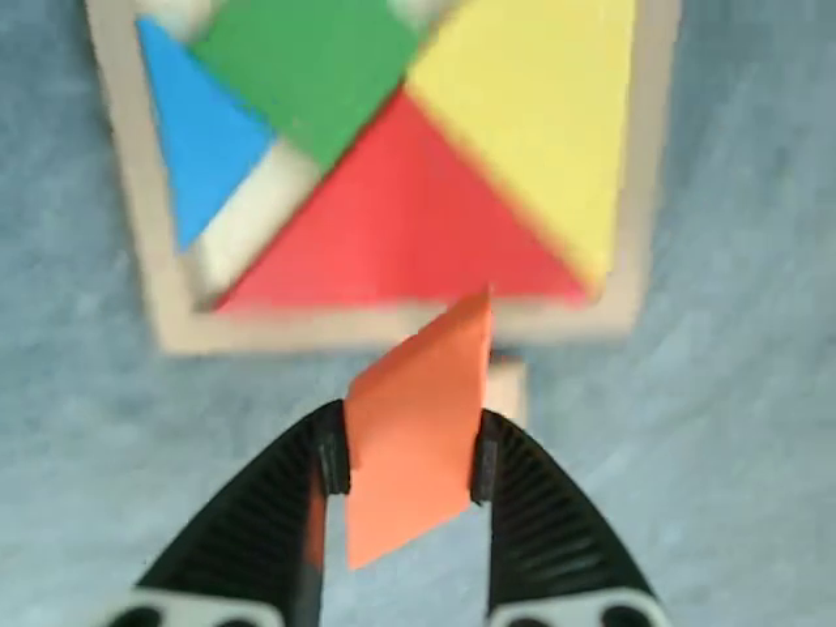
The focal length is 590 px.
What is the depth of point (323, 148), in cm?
12.7
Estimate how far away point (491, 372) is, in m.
0.154
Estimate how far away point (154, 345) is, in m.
0.153
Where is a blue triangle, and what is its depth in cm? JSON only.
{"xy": [213, 143], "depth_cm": 12.7}
